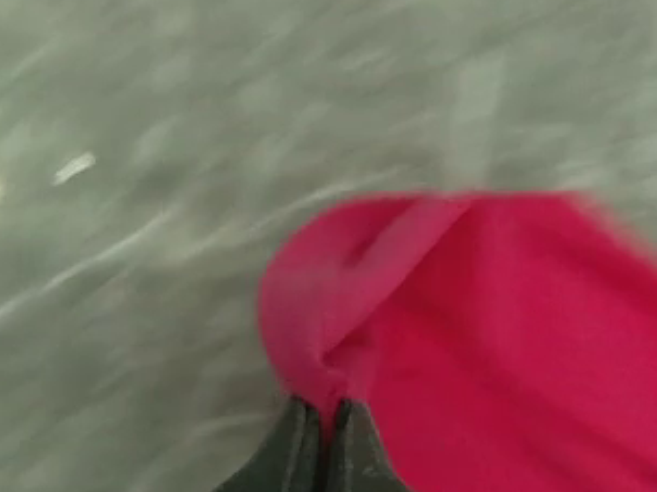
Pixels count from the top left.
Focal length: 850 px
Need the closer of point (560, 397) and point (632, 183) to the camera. point (560, 397)
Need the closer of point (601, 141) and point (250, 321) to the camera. point (250, 321)
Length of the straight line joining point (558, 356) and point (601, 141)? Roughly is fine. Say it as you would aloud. one hundred four millimetres
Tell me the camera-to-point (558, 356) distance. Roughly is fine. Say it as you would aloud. three hundred thirty-five millimetres
